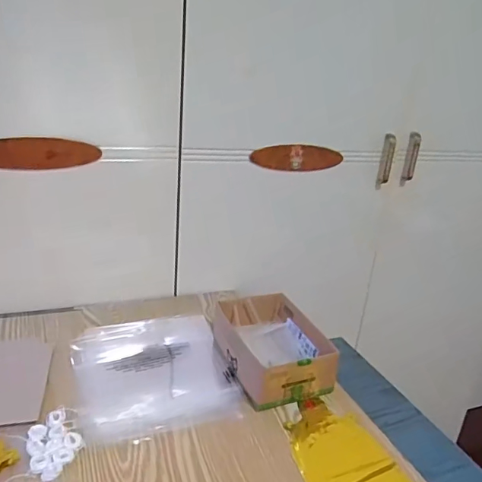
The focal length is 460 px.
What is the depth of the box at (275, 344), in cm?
68.5
